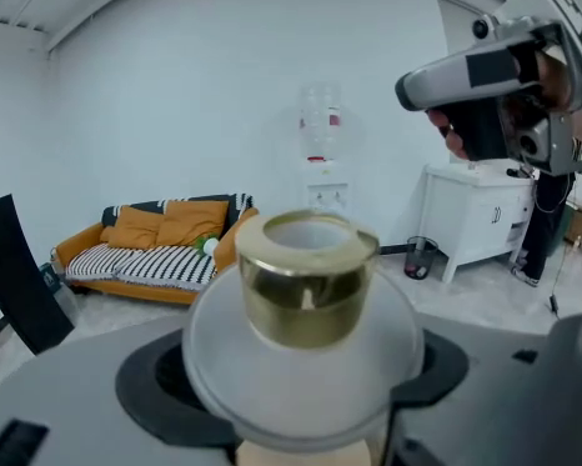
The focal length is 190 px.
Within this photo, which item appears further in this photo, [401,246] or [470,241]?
[401,246]

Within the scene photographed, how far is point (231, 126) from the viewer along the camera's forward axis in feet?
4.135

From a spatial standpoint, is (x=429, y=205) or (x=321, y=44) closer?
(x=321, y=44)

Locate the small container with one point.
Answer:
(306, 280)

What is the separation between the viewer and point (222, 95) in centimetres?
115.8

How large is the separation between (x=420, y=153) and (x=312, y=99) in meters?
1.013

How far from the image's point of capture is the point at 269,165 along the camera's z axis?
138.2cm

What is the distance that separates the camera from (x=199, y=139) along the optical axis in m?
1.304

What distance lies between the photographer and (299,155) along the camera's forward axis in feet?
4.394

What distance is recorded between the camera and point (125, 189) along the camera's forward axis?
149.6 cm

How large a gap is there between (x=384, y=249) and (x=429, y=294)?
59.2 centimetres

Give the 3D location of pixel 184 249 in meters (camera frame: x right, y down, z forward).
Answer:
(-0.749, 0.123, 1.243)

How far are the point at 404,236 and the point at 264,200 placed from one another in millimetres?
1330

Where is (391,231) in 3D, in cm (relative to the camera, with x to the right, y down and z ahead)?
(92.2, 0.0, 160.4)

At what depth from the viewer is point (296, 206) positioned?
1520mm

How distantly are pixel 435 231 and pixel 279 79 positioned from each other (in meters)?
1.727

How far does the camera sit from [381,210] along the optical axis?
1517mm

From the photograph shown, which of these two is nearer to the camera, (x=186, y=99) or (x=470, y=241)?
(x=470, y=241)
